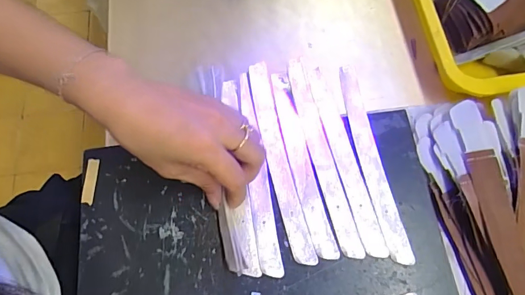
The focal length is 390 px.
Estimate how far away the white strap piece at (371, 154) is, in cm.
34.6
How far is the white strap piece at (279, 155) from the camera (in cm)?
34.8
